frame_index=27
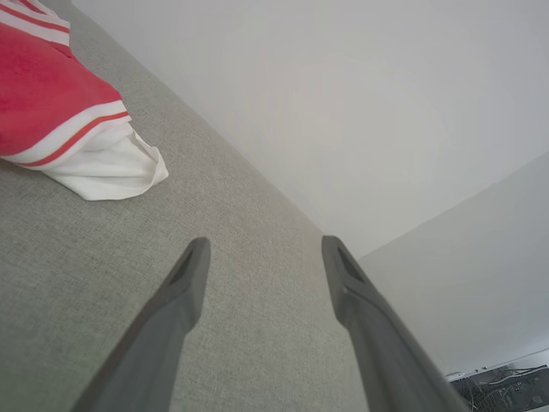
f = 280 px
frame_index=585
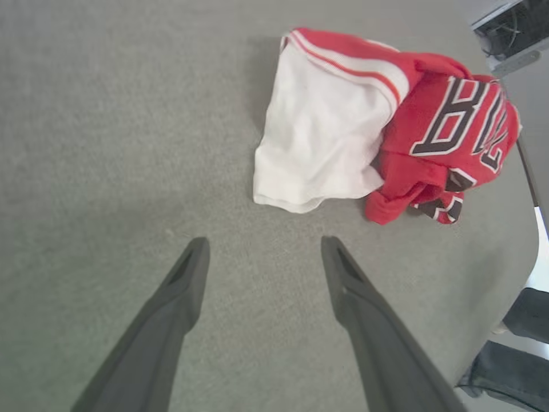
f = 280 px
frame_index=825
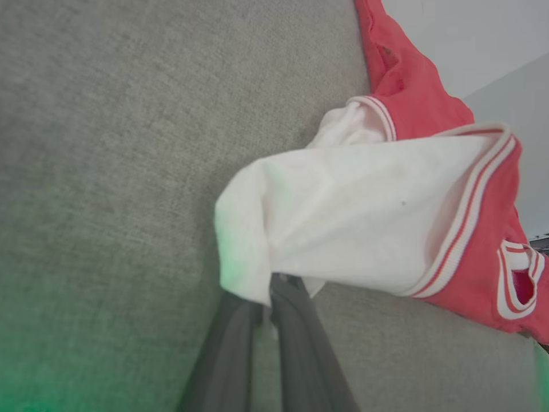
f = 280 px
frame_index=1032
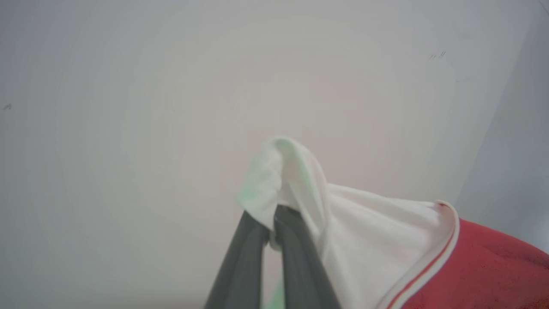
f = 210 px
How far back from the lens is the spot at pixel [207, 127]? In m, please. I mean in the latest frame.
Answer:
Roughly 0.344 m from the viewpoint.
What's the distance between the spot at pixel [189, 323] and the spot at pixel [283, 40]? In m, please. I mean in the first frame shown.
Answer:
roughly 0.562 m
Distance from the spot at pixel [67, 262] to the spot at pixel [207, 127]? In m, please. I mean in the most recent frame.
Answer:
0.313 m
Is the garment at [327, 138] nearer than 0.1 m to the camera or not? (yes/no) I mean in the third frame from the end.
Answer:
No.
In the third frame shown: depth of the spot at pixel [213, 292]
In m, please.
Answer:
Roughly 0.084 m from the viewpoint.
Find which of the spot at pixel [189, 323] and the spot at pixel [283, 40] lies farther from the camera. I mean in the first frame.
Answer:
It's the spot at pixel [283, 40].
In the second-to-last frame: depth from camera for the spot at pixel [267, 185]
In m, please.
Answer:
I'd estimate 0.082 m.
